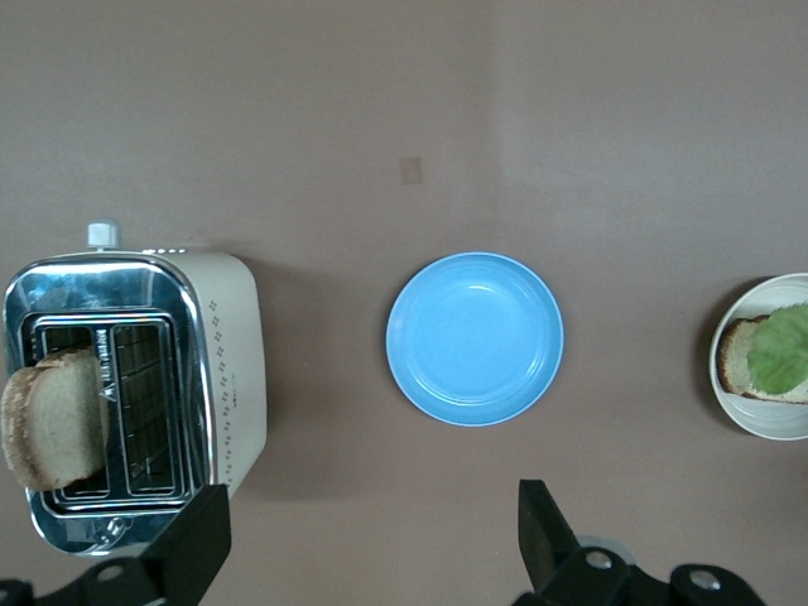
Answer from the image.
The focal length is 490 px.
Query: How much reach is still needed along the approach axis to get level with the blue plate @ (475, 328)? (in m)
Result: around 0.399 m
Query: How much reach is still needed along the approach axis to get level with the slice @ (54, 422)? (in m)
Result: around 0.192 m
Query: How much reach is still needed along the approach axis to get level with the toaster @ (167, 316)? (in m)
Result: around 0.215 m
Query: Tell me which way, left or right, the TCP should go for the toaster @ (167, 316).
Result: left
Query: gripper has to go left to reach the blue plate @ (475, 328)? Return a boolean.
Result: false
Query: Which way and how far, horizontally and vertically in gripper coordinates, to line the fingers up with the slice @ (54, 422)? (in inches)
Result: 9.9 in to the left; 1.5 in down
